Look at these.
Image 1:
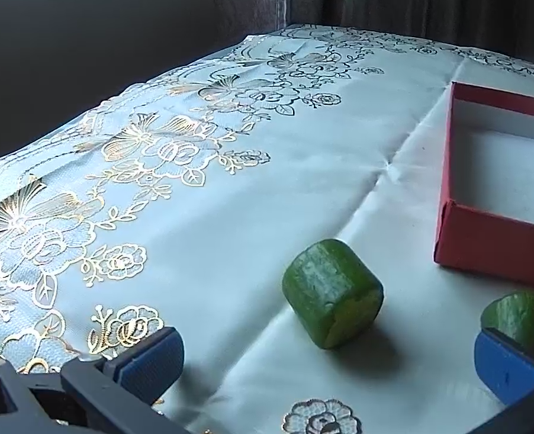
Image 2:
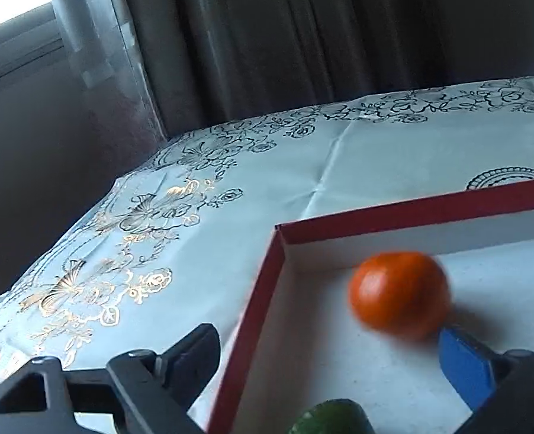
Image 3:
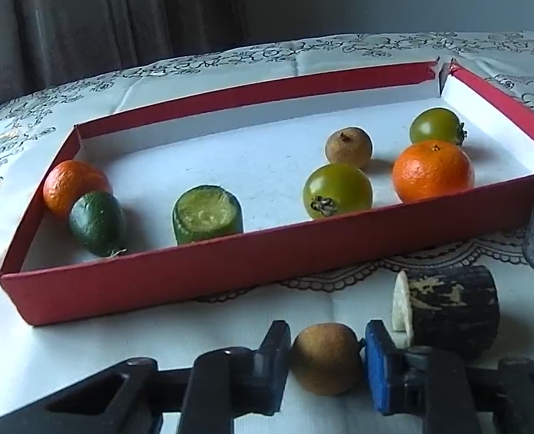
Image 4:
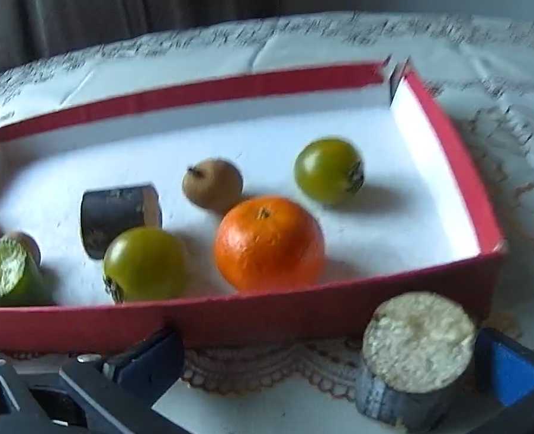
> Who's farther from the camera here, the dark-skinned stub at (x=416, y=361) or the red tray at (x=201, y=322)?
The red tray
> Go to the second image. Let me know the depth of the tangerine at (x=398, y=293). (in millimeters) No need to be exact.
170 millimetres
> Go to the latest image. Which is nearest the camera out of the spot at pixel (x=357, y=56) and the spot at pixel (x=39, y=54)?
The spot at pixel (x=357, y=56)
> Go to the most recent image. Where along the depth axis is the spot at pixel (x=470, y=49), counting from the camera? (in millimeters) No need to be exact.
387 millimetres
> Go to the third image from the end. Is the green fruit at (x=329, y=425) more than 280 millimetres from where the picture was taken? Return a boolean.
False
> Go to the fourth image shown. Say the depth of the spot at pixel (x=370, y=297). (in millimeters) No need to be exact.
142 millimetres
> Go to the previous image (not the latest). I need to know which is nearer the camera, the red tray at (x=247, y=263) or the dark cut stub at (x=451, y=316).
The dark cut stub
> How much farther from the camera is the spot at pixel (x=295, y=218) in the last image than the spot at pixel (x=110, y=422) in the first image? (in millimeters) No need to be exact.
92 millimetres
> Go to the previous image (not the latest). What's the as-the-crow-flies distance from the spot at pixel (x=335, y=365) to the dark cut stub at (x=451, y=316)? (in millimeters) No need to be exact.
43 millimetres
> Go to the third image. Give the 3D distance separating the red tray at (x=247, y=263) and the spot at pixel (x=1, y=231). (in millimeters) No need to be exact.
210 millimetres
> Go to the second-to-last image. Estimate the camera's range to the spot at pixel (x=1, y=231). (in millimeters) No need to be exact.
283 millimetres
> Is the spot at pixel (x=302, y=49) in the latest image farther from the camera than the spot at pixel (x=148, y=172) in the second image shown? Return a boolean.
False
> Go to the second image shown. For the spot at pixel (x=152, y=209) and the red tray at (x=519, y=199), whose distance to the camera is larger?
The spot at pixel (x=152, y=209)
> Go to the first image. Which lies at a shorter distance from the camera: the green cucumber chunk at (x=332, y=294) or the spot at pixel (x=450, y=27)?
The green cucumber chunk at (x=332, y=294)
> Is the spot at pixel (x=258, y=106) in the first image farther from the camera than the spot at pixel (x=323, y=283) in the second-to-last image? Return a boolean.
True
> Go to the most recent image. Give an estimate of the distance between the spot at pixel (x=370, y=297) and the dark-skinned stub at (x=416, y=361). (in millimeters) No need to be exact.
30 millimetres
